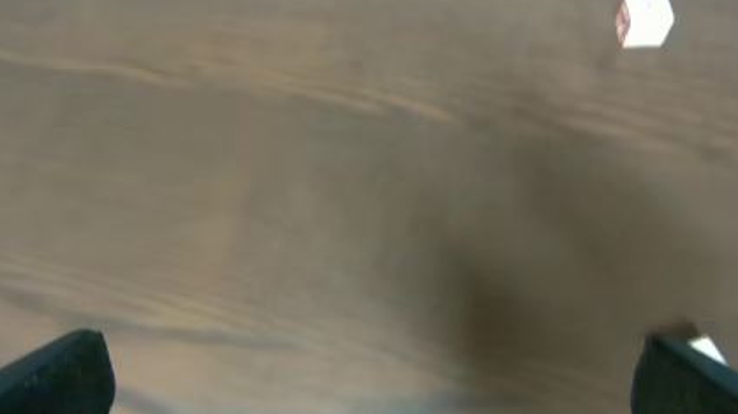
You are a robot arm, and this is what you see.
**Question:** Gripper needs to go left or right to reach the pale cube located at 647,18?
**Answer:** Right

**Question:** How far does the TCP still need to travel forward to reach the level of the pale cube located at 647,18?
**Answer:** 35.2 cm

